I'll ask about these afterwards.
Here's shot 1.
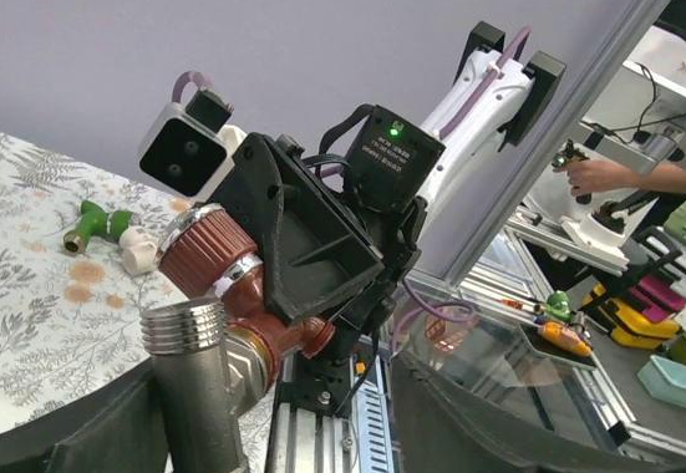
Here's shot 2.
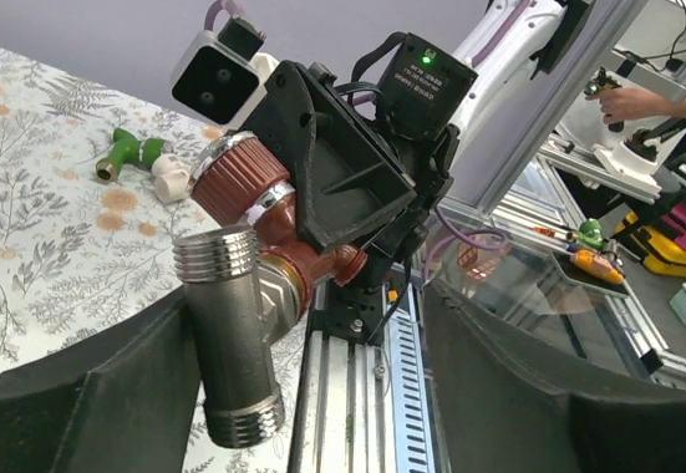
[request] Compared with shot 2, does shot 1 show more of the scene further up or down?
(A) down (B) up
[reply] B
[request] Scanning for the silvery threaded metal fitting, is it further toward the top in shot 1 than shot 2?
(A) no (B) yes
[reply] A
